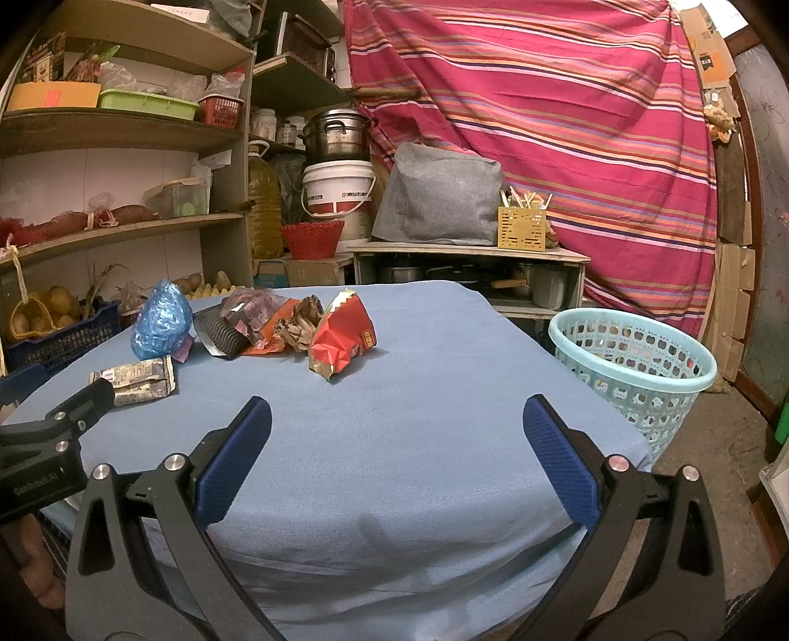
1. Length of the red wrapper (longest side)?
approx. 0.076 meters
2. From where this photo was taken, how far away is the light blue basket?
approx. 0.410 meters
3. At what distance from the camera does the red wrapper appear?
approx. 0.311 meters
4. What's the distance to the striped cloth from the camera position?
approx. 0.869 meters
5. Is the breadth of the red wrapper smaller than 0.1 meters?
yes
